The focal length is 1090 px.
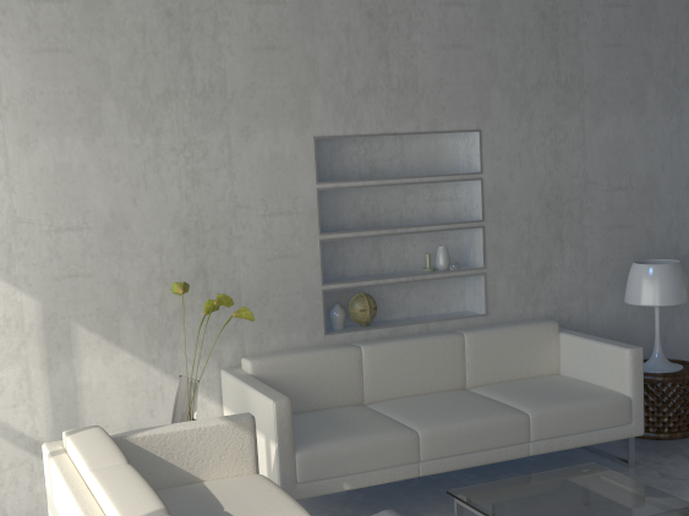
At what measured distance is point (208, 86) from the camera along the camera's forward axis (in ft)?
16.8

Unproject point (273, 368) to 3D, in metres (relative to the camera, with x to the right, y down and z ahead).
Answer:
(-0.33, 0.52, 5.09)

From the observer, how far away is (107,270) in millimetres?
5009

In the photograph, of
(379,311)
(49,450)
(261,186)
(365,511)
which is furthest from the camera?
(379,311)

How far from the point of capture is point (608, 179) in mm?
6006

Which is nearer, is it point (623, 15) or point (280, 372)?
point (280, 372)

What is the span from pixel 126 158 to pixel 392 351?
1.56m

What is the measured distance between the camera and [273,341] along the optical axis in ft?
17.5

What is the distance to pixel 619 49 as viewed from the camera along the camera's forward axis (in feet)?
19.6

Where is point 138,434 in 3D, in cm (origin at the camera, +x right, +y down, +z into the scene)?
(-77, 66, 407)

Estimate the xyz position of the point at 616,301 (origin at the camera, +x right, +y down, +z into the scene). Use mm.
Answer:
(1540, 246, 6092)

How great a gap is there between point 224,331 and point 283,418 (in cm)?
87

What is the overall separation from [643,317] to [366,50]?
7.35 feet

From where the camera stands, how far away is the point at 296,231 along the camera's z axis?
5.34 meters

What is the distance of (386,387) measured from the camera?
17.5ft

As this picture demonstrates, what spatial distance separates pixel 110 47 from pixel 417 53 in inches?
60.2

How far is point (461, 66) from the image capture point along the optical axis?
18.4 ft

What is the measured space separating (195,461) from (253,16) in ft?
7.14

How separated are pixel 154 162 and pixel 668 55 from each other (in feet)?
9.76

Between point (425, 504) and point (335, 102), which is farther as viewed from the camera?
point (335, 102)

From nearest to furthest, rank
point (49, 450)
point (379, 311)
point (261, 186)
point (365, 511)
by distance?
point (49, 450), point (365, 511), point (261, 186), point (379, 311)

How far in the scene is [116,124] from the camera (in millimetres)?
4977

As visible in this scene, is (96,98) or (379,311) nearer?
(96,98)
